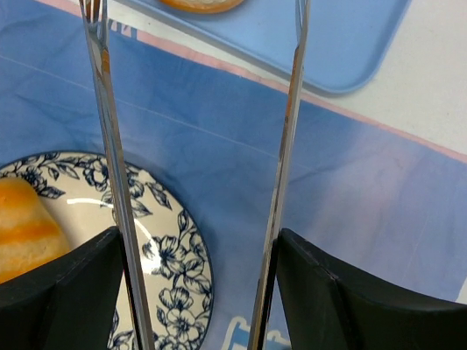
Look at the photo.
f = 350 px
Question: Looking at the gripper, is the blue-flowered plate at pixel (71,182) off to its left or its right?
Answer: left

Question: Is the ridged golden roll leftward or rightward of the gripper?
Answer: left

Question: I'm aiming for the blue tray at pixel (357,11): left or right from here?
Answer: right

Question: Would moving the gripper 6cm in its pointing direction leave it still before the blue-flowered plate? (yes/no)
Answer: yes

